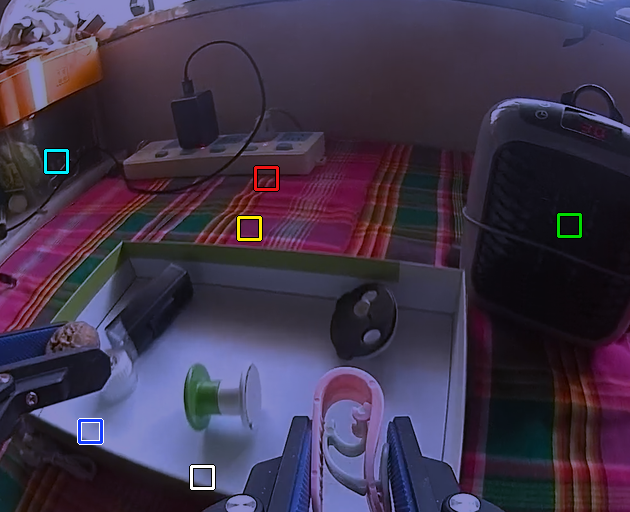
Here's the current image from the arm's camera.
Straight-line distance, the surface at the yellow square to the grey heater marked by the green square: 24.3 cm.
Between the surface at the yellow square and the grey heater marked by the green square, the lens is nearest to the grey heater marked by the green square.
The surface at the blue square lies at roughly 18.3 cm from the camera.
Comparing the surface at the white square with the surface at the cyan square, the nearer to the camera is the surface at the white square.
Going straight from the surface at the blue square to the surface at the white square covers 7.9 cm.
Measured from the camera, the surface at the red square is 41.6 cm away.
